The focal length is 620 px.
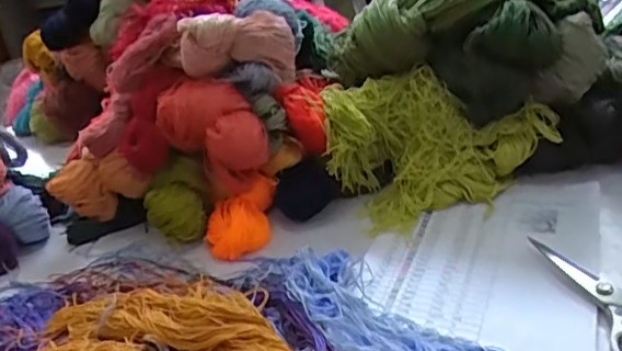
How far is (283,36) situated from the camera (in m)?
0.680

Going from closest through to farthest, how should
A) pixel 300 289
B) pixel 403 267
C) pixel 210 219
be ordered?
pixel 300 289 < pixel 403 267 < pixel 210 219

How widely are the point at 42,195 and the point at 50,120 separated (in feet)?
1.011

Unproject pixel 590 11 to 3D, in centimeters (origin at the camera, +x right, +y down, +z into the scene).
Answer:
(29.9, -17.5, 66.2)

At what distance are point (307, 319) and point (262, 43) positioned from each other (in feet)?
1.028

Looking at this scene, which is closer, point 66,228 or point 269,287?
point 269,287

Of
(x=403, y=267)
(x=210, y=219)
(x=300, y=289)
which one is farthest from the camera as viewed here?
(x=210, y=219)

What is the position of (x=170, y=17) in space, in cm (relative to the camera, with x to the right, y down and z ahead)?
(-15.8, -17.8, 69.5)

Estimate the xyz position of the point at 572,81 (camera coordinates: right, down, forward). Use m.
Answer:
(0.277, -0.099, 0.656)

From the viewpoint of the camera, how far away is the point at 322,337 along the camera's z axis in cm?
49.3

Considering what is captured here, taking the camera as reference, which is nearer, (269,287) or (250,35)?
(269,287)

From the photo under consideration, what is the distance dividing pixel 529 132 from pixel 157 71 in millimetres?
414

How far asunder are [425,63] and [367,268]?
0.887ft

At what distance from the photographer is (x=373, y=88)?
69.6 centimetres

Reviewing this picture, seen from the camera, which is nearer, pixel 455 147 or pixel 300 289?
pixel 300 289

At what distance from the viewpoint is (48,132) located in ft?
3.380

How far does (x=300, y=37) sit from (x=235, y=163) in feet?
0.596

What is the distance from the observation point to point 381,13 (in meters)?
0.707

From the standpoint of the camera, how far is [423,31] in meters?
0.697

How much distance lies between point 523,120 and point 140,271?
0.439 meters

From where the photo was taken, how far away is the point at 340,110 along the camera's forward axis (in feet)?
2.184

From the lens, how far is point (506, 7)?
0.632m

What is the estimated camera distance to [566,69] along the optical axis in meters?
0.644
